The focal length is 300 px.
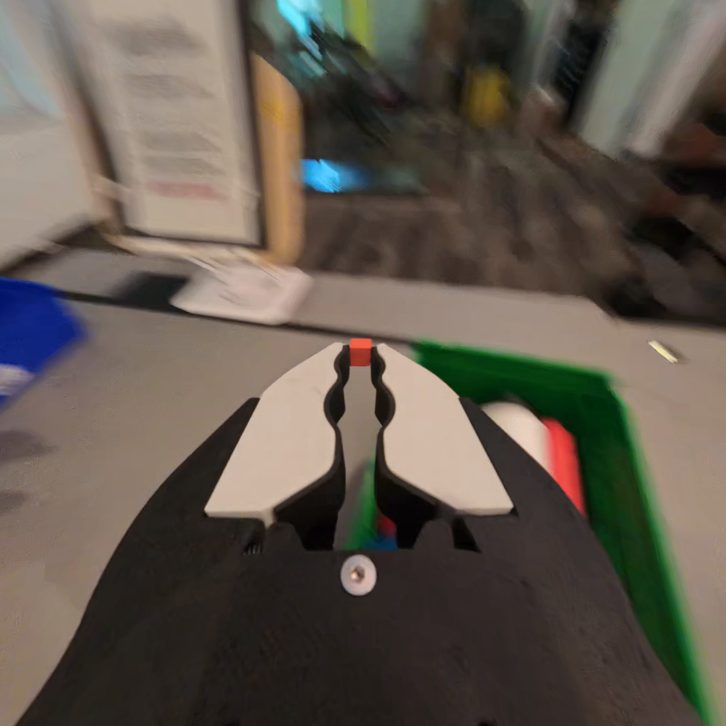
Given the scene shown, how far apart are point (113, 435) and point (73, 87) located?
18.42 inches

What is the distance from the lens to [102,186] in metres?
0.466

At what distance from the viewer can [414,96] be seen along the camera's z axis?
456.4 cm

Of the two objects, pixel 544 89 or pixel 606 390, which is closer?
pixel 606 390

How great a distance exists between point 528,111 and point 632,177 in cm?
188.0

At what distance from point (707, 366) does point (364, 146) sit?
14.333ft

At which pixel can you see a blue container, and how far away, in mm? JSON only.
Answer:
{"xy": [31, 338], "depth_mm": 471}

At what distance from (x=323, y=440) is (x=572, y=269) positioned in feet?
7.244

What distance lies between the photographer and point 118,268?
2.340ft

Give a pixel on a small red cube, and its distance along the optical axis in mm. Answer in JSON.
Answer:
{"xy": [360, 352], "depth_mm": 133}

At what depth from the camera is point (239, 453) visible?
0.077 meters

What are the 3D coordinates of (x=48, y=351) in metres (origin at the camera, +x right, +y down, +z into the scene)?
(-0.516, -0.018, 0.499)

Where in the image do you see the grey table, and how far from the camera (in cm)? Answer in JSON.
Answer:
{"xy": [165, 393], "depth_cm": 45.6}

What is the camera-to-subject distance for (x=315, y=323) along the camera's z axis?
54.5 cm

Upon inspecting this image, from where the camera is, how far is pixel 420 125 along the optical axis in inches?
170.76

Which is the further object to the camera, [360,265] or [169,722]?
[360,265]

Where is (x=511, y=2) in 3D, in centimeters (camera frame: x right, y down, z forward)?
(184.7, -449.5, 380.1)

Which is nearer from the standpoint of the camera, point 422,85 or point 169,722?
point 169,722

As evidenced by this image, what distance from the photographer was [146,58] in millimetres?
368

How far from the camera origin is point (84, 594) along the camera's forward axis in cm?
29.6
